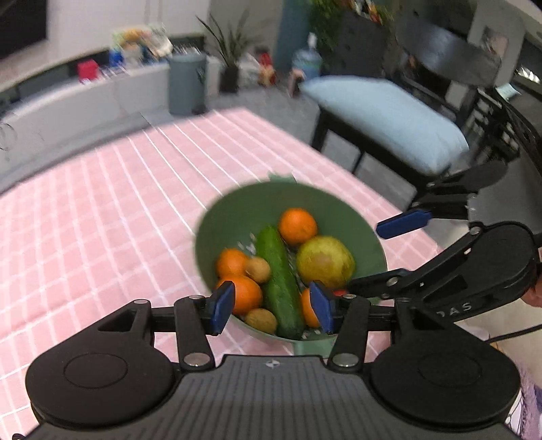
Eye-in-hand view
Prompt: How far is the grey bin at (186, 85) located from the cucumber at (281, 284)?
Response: 58 in

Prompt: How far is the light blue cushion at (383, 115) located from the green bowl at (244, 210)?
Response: 18 in

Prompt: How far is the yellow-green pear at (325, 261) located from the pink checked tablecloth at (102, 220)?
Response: 12 in

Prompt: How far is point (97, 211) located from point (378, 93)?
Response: 30 in

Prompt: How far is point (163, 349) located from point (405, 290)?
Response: 9 in

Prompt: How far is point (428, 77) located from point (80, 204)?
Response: 175 in

